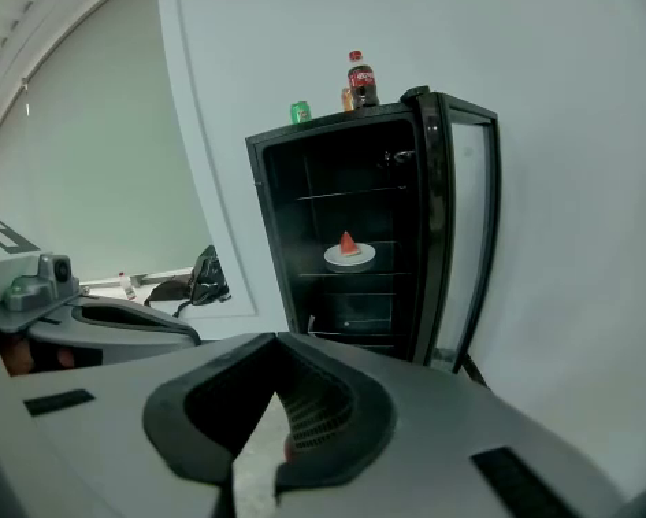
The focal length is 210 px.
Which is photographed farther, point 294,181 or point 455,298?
point 455,298

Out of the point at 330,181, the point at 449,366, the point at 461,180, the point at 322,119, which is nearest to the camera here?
the point at 322,119

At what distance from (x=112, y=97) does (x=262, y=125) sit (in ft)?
2.96

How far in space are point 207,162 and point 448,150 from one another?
84.1cm

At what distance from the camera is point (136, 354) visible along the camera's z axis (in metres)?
0.09

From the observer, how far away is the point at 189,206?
0.83 metres

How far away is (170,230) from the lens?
2.906 feet

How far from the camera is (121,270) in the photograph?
3.271 ft

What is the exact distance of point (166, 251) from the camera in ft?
3.09

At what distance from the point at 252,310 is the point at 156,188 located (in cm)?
81.3

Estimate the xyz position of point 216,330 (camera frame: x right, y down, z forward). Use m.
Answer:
(-0.612, 0.446, 1.109)

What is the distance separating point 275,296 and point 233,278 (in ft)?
0.75

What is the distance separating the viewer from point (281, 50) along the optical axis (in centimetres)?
53.4

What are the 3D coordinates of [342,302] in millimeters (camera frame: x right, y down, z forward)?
(88, 188, 916)

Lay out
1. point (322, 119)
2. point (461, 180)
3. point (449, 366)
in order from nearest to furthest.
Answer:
point (322, 119) → point (461, 180) → point (449, 366)

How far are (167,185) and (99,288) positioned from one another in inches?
46.99

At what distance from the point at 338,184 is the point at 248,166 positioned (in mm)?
372

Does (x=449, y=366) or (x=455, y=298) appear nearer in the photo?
(x=455, y=298)

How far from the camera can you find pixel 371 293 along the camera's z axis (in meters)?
0.85

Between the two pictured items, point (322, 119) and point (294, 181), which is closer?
point (322, 119)

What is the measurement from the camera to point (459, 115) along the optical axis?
0.34 meters

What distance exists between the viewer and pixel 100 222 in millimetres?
845

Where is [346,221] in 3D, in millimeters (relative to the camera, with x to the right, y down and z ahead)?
(90, -136, 758)
